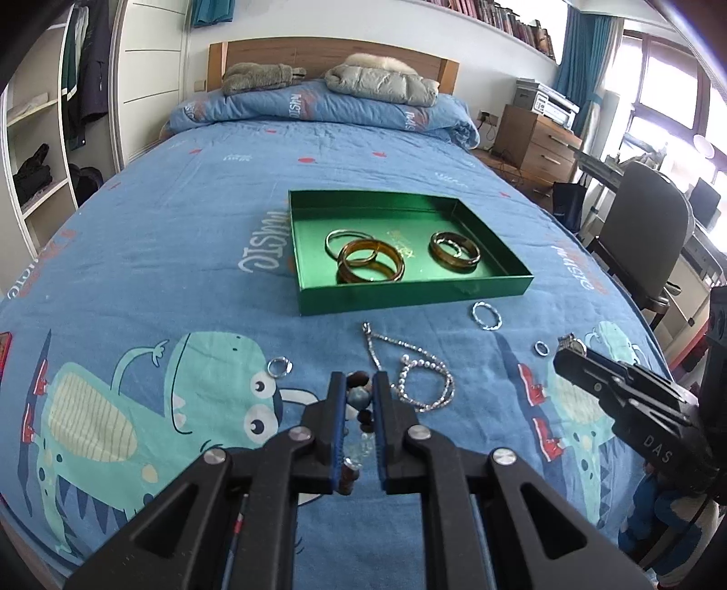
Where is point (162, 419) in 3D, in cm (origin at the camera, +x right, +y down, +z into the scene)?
(-16.2, 9.3, 17.3)

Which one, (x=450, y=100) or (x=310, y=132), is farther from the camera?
(x=450, y=100)

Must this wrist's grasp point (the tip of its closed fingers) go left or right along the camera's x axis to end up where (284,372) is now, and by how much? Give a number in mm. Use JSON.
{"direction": "left", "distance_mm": 63}

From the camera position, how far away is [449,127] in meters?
1.171

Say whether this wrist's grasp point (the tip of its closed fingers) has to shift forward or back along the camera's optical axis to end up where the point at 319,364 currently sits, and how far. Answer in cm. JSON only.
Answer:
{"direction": "forward", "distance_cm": 10.3}

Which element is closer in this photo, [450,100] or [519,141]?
[450,100]

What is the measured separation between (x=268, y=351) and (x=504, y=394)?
0.731ft

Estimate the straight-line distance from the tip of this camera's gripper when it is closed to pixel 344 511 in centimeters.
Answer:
11.3

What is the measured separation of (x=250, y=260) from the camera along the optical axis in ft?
1.000

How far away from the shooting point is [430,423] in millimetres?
209

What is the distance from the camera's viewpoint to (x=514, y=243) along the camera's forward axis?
0.459 meters

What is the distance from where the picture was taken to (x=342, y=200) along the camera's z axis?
411 millimetres

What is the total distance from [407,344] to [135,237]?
0.421 metres

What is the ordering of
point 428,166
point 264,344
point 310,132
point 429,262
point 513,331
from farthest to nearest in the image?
point 310,132
point 428,166
point 429,262
point 513,331
point 264,344

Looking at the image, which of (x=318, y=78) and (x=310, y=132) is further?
(x=318, y=78)

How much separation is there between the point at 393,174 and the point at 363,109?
29.39 inches

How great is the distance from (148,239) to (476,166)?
109.4cm

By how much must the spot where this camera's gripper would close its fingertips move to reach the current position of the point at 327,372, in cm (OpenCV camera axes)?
(-2.7, 2.2, 9.9)

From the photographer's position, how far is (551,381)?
9.77 inches

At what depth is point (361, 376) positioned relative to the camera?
0.389 ft

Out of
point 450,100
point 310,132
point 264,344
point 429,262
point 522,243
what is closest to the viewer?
point 264,344

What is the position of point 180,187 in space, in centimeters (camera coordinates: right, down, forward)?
(-36.6, -24.3, 44.7)

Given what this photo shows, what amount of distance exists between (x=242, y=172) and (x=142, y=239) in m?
0.278

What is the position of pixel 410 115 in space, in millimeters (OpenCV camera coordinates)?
(244, -911, 1091)

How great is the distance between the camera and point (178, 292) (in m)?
0.260

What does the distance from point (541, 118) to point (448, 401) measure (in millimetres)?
1904

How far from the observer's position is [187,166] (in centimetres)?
53.6
